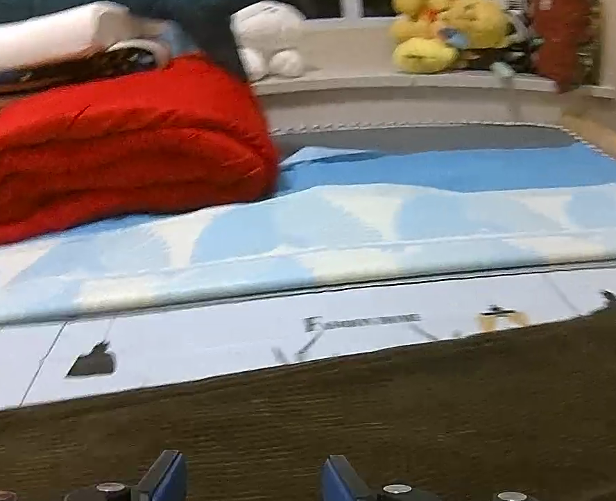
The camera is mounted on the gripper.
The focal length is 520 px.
**If I'm looking through this camera, how far away is the spot at (112, 14)?
(1) 85.2 centimetres
(2) 46.3 centimetres
(3) 25.2 centimetres
(4) 156.8 centimetres**
1

**Measure the spot at (531, 447) to the spot at (375, 341), straight line.
(1) 9.9 centimetres
(2) 20.0 centimetres**
2

**So how far away from us is the spot at (442, 444) in this picture?
(1) 152.6 centimetres
(2) 306.3 centimetres
(3) 76.0 centimetres
(4) 37.8 centimetres**
4

**Need depth of the spot at (531, 447) from the camera.
(1) 74.9 centimetres
(2) 36.3 centimetres**
2

**Can you tell how far the spot at (375, 341) is from the camera?
(1) 30.7 centimetres
(2) 51.9 centimetres
(3) 87.8 centimetres**
2

**Checking: how far is the spot at (607, 179) from my camera right now?
(1) 65.3 centimetres
(2) 134.8 centimetres
(3) 93.8 centimetres
(4) 193.7 centimetres**
3

**Need depth of the spot at (59, 391) from the camera.
(1) 47.6 centimetres
(2) 29.5 centimetres**
1

**Is the spot at (219, 219) more distant from the camera than 100 centimetres?
(1) No
(2) Yes**
1

